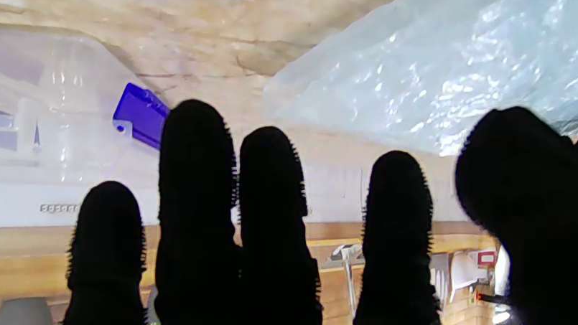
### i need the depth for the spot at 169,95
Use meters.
About 0.306 m

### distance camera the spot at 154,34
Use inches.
About 7.8 in

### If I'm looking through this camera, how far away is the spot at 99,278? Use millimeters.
About 90 mm

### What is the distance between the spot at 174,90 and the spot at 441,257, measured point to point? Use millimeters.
About 904 mm

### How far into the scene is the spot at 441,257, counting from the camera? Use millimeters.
About 1004 mm

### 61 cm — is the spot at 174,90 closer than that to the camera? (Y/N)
Y

